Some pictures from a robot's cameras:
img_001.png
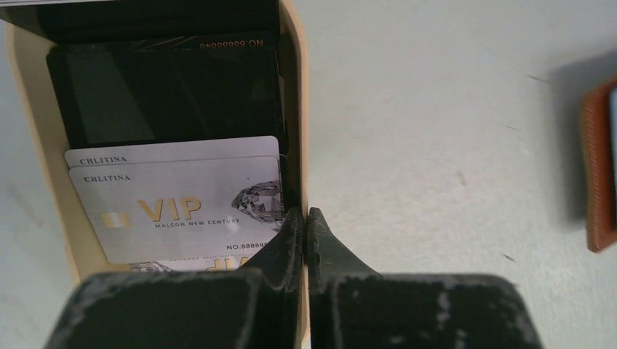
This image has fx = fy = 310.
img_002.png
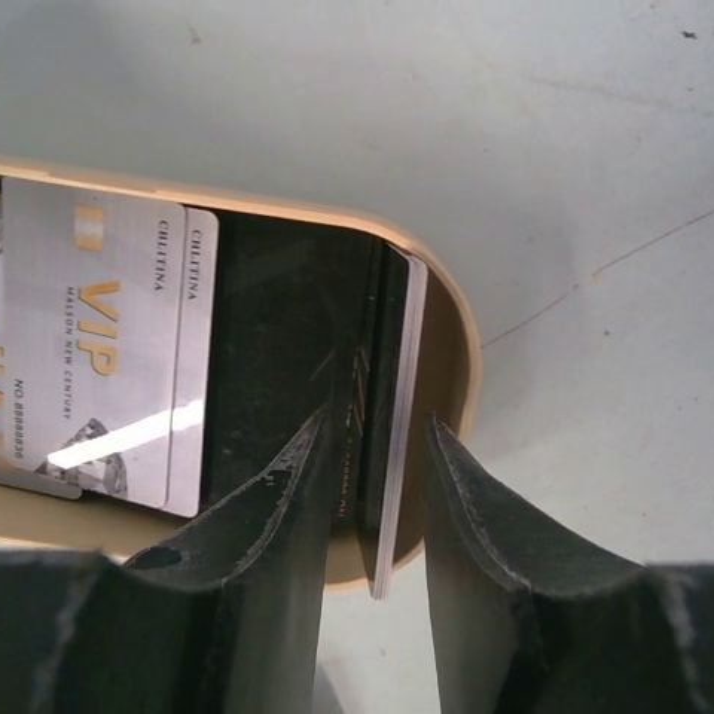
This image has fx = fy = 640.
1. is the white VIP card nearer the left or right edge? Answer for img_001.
Left
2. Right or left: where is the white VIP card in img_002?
Left
